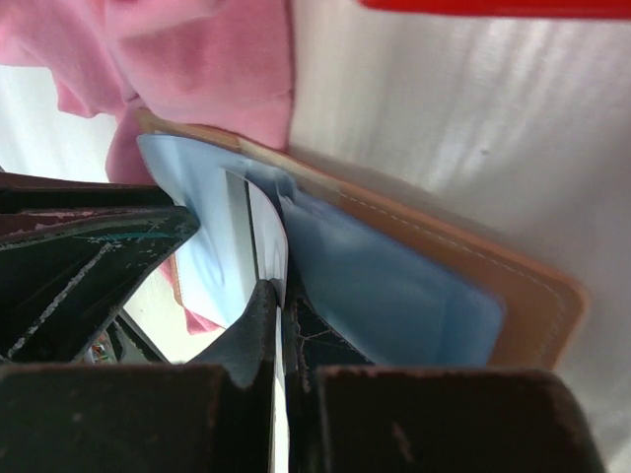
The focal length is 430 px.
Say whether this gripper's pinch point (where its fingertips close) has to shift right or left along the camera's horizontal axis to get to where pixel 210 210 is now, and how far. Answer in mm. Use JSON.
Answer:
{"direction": "left", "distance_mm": 28}

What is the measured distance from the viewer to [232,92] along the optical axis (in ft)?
0.360

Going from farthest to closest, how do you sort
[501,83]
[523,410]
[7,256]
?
[7,256]
[501,83]
[523,410]

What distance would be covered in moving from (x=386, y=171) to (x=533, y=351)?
5.1 centimetres

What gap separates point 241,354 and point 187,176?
94mm

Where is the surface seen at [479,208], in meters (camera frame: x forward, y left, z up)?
(0.092, -0.034, 0.006)

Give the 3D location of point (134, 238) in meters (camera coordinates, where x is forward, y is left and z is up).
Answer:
(0.156, 0.068, -0.001)

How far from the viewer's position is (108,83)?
0.542ft

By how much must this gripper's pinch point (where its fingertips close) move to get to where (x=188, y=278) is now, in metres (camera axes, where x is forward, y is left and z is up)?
(0.049, 0.048, -0.003)

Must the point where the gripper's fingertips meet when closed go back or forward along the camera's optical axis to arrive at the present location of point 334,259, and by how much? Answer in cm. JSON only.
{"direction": "back", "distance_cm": 2.4}

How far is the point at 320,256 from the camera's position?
0.128 m

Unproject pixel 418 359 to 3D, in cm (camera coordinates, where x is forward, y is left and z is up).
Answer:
(11.7, -2.8, -3.3)

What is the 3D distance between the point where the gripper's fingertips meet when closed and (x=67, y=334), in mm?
82

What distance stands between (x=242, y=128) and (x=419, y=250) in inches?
2.49

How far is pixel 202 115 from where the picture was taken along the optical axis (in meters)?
0.119

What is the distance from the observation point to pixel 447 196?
3.77 inches

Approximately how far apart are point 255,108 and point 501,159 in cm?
6.5

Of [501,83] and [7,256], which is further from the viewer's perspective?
[7,256]

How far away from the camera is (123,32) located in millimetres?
93

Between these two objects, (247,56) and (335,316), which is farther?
(335,316)

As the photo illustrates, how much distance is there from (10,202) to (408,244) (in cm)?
13.2

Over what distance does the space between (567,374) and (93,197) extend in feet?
0.517

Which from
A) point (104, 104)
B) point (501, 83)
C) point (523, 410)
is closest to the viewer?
point (523, 410)

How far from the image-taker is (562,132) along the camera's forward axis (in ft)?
0.241

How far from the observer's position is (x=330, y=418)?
0.104ft

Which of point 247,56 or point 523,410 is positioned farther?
point 247,56

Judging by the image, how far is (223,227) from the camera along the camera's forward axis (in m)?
0.158
